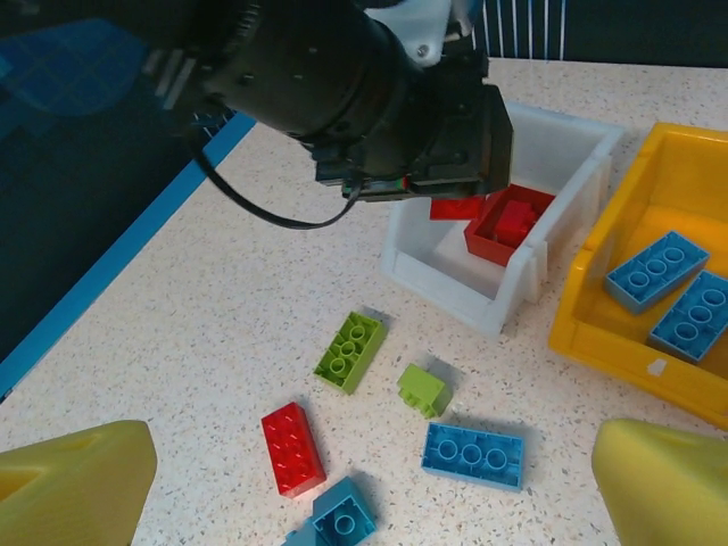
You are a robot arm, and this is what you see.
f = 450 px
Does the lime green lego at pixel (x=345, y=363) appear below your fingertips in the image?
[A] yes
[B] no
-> [B]
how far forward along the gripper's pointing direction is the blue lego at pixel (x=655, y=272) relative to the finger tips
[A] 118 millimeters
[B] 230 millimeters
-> [B]
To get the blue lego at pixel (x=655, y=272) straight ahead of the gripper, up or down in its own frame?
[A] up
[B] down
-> [B]
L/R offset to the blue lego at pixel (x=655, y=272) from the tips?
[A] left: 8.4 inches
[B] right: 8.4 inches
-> [B]
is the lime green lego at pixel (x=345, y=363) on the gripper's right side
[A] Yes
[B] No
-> [B]
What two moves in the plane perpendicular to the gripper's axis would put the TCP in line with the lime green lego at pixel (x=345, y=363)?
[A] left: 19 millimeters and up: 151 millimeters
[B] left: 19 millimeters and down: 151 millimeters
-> [B]
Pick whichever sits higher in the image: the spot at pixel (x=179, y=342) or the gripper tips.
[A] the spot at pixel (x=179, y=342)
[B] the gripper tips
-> [A]
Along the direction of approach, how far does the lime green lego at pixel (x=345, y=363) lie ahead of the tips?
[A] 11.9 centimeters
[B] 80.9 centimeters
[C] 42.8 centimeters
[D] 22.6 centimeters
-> [D]
